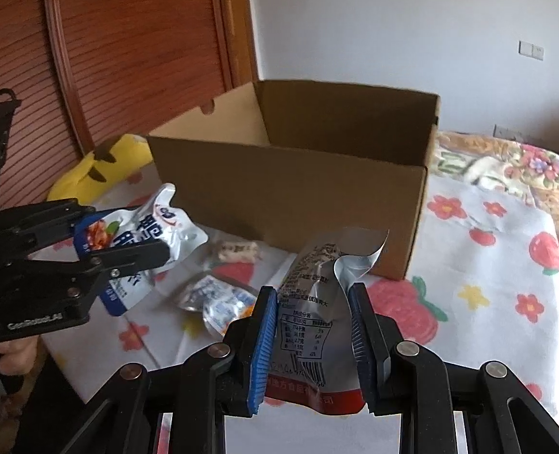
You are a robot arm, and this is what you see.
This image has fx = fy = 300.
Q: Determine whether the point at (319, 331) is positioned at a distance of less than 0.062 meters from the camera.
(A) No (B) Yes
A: A
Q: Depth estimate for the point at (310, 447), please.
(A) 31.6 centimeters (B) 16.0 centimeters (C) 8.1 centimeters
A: B
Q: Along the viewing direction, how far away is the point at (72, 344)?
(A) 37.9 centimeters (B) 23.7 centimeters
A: B
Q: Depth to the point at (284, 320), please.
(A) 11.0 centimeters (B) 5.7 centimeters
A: A
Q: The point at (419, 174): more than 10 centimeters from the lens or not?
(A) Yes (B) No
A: A
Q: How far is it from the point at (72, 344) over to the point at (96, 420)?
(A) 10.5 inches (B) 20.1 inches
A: A
